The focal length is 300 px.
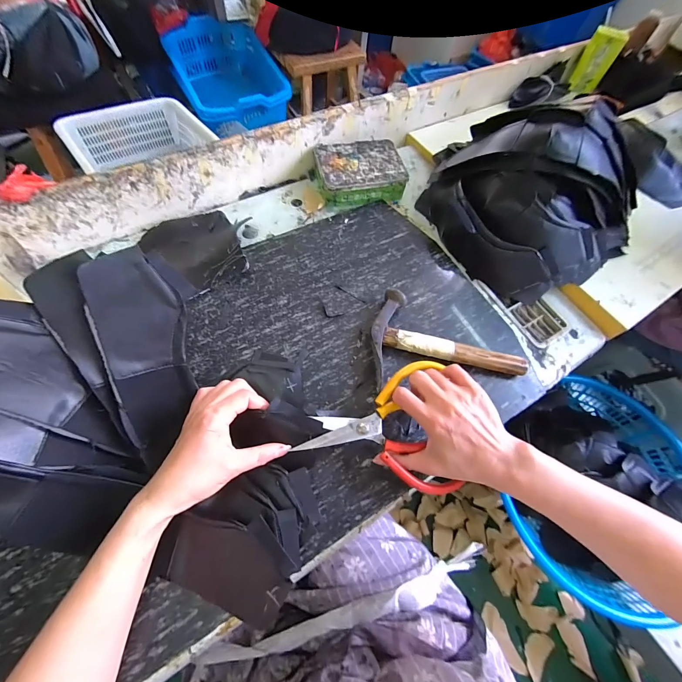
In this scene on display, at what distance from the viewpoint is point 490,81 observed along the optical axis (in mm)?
665

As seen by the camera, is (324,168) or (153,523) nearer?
(153,523)

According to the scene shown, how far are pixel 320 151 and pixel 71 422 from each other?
0.528 metres

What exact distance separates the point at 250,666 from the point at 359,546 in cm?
21.0

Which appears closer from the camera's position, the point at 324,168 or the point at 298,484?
the point at 298,484

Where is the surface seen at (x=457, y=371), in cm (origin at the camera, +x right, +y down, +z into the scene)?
(12.4, 3.2, 32.1)

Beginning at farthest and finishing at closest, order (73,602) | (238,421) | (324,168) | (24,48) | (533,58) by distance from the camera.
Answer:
(24,48) > (533,58) > (324,168) > (238,421) > (73,602)

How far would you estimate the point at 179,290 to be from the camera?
0.969 ft

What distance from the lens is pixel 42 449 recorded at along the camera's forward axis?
0.890 feet

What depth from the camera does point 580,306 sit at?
0.496 metres

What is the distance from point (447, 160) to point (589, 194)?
0.234 m

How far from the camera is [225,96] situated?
5.192 feet

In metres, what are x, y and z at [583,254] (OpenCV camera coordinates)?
(0.373, -0.133, 0.466)

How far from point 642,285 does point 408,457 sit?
510 mm

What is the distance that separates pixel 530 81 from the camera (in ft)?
2.363

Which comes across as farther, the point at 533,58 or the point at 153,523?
the point at 533,58

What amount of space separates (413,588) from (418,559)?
5.0cm

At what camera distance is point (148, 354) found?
299 mm

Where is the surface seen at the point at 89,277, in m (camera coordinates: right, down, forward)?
(-0.211, -0.053, 0.254)

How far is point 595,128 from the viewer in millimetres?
436

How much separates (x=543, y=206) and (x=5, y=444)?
2.173 feet

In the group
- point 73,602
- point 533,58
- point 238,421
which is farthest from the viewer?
point 533,58

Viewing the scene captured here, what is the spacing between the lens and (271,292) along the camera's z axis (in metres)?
0.434
